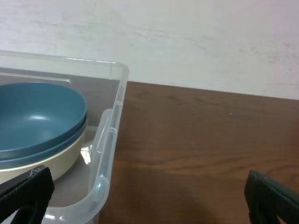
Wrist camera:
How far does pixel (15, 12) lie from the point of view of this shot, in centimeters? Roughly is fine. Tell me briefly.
Pixel (15, 12) lies at roughly 52 centimetres from the camera.
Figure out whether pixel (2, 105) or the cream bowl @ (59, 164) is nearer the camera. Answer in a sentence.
The nearer to the camera, of the cream bowl @ (59, 164) and pixel (2, 105), is the cream bowl @ (59, 164).
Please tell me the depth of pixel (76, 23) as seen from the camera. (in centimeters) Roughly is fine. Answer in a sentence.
Seen from the camera, pixel (76, 23) lies at a depth of 53 centimetres.
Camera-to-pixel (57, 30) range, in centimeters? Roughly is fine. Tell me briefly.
Along the camera's viewing axis, pixel (57, 30) is 54 centimetres out.
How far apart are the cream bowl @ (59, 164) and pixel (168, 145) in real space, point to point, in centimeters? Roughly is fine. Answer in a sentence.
Measured point to point, the cream bowl @ (59, 164) and pixel (168, 145) are 21 centimetres apart.
